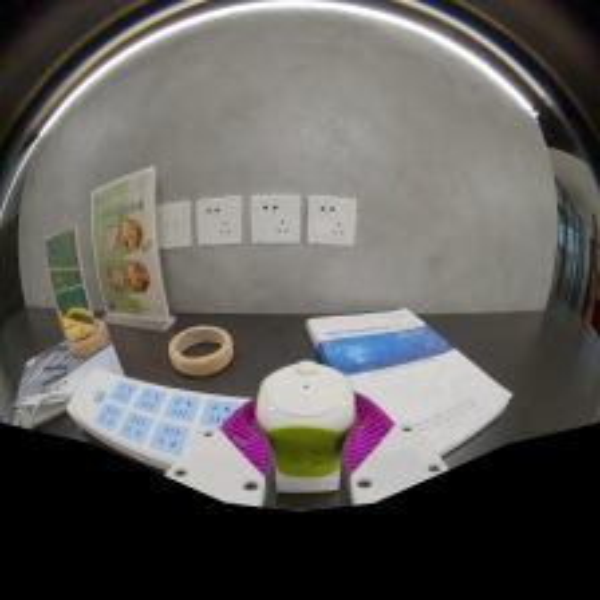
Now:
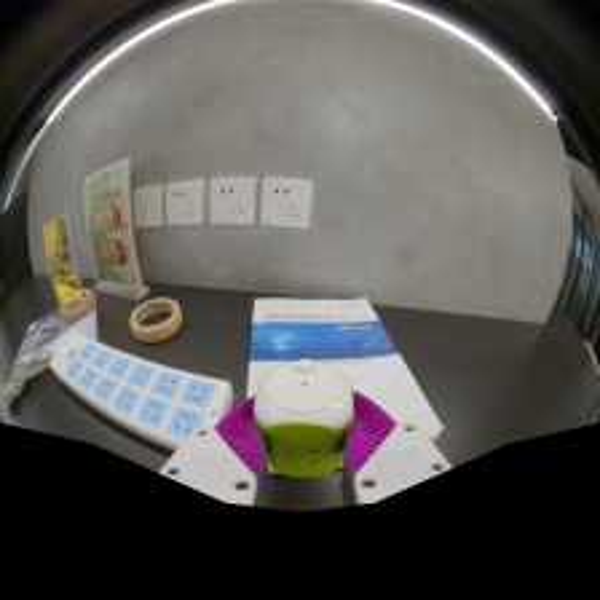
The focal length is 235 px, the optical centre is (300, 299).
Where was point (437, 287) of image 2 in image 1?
[461, 291]
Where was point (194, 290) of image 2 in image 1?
[230, 317]
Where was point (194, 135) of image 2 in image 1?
[229, 148]
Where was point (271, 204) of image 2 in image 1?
[317, 222]
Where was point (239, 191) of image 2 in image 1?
[284, 208]
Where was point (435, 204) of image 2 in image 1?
[455, 216]
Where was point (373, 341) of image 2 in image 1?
[431, 342]
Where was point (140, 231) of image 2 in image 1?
[165, 253]
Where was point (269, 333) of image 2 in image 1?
[341, 348]
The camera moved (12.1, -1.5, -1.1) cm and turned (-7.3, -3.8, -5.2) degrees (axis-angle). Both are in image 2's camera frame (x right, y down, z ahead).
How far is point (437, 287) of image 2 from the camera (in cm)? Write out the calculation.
Match in image 1: (461, 291)
Lens distortion: too large to triangulate
Depth ~ 44.6 cm
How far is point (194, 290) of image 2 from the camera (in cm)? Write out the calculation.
Match in image 1: (230, 317)
Lens distortion: too large to triangulate
Depth ~ 47.3 cm
